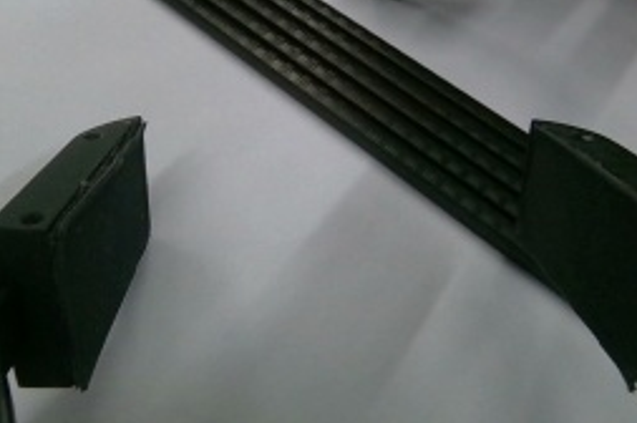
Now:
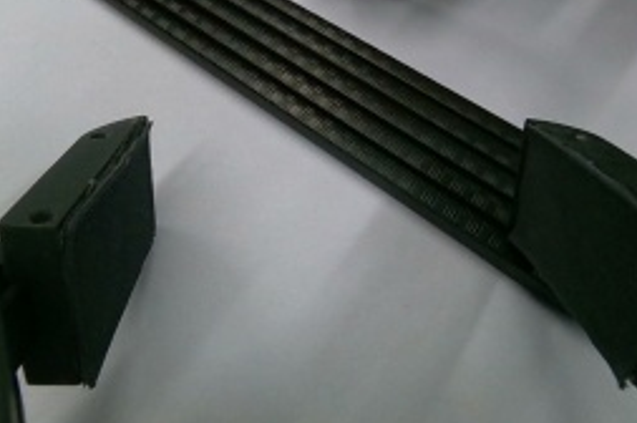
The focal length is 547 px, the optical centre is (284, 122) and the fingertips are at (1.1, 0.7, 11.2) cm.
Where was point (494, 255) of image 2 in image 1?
[504, 244]
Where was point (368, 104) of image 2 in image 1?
[391, 99]
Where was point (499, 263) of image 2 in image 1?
[507, 251]
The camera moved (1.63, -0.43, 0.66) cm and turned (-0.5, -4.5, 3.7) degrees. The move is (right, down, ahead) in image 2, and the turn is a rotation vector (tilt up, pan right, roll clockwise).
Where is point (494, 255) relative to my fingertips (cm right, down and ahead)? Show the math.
In image 1: (504, 244)
Lens distortion: small
Corrected for the turn = (504, 244) rotated by (0.5, 4.5, -3.7) degrees = (563, 227)
Parallax in x = 563 - 494 = 69 px
Pixels from centre = 563 - 284 = 279 px
Depth = (focal length * move right - pixels from centre * move ahead) / parallax = (547 * 1.63 - 279 * 0.66) / 69 = (891.61 - 184.14) / 69 = 707.47 / 69 = 10.3 cm
Right of the camera = (x - centre x) * depth / focal length = (494 - 284) * 10.3 / 547 = 4.0 cm
Down from the camera = (y - centre y) * depth / focal length = (255 - 122) * 10.3 / 547 = 2.5 cm
Offset = (right, down, depth) - fingertips = (4.0, 2.5, 10.3) - (1.1, 0.7, 11.2) = (2.9, 1.8, -0.9) cm
If I closed now, would that point be between the fingertips? maybe
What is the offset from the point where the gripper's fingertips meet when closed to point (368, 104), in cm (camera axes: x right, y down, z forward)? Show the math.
In image 1: (391, 99)
Lens distortion: small
Corrected for the turn = (391, 99) rotated by (0.5, 4.5, -3.7) degrees = (435, 85)
Parallax in x = 435 - 368 = 67 px
Pixels from centre = 435 - 284 = 151 px
Depth = (focal length * move right - pixels from centre * move ahead) / parallax = (547 * 1.63 - 151 * 0.66) / 67 = (891.61 - 99.66) / 67 = 791.95 / 67 = 11.8 cm
Right of the camera = (x - centre x) * depth / focal length = (368 - 284) * 11.8 / 547 = 1.8 cm
Down from the camera = (y - centre y) * depth / focal length = (104 - 122) * 11.8 / 547 = -0.4 cm
Offset = (right, down, depth) - fingertips = (1.8, -0.4, 11.8) - (1.1, 0.7, 11.2) = (0.7, -1.1, 0.6) cm
If I closed now, would that point be between the fingertips? maybe
